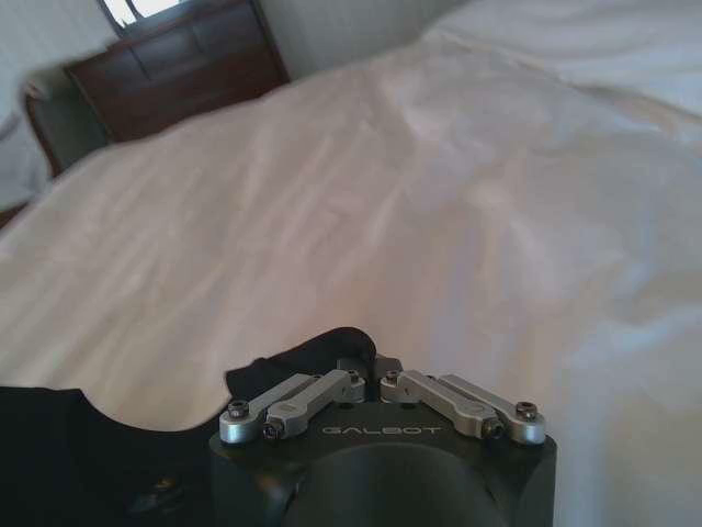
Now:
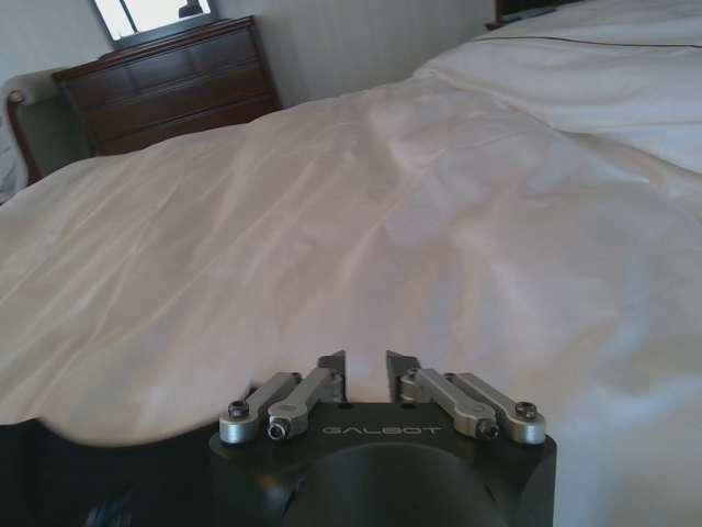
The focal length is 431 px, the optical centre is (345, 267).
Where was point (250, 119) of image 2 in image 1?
[259, 94]
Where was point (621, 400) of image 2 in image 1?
[627, 330]
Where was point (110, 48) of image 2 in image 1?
[117, 37]
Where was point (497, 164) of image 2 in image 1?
[509, 124]
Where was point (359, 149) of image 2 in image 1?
[373, 119]
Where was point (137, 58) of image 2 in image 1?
[144, 44]
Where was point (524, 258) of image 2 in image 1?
[538, 212]
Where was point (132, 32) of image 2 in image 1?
[135, 18]
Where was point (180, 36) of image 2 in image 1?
[184, 18]
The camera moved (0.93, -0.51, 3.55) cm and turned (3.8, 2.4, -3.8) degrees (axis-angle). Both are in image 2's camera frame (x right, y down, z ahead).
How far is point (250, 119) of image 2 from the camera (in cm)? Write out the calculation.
Match in image 1: (259, 94)
Lens distortion: small
Corrected for the turn = (259, 94) rotated by (-3.8, -2.4, 3.8) degrees = (253, 119)
Disparity in x = 253 - 250 = 3 px, too small to triangulate
Estimated depth: about 253.1 cm
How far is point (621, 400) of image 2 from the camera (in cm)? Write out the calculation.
Match in image 1: (627, 330)
Lens distortion: small
Corrected for the turn = (627, 330) rotated by (-3.8, -2.4, 3.8) degrees = (600, 375)
Disparity in y = 375 - 400 = -25 px
Pixels from centre = 375 - 267 = 108 px
Depth = (focal length * move down - pixels from centre * move ahead) / disparity = (431 * (-0.51) - 108 * 3.55) / (-25) = (-219.81 - 383.4) / (-25) = -603.21 / (-25) = 24.1 cm
